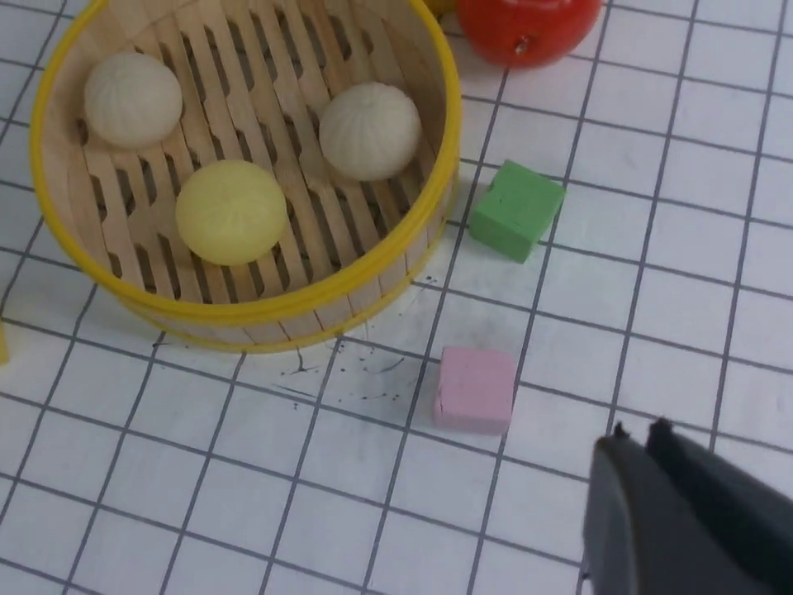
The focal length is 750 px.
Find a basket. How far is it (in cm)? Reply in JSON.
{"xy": [262, 56], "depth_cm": 43.6}
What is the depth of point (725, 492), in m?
0.092
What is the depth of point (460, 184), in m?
0.428
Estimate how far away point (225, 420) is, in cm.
40.0
